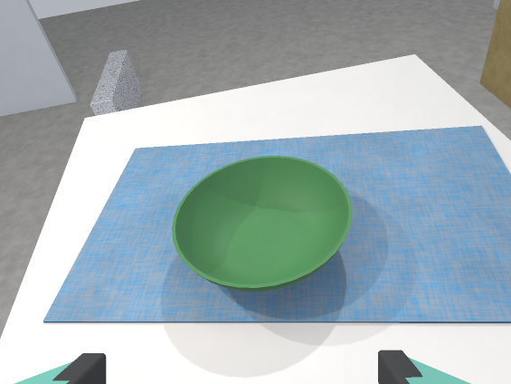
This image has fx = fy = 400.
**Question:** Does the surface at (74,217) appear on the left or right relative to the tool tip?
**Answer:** Left.

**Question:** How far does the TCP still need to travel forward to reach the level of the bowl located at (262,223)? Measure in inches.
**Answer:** 10.3 inches.

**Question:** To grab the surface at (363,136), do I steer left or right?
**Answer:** Right.

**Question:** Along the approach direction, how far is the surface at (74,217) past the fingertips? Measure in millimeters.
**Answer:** 313 millimeters.

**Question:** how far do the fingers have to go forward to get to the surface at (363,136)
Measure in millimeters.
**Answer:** 354 millimeters.

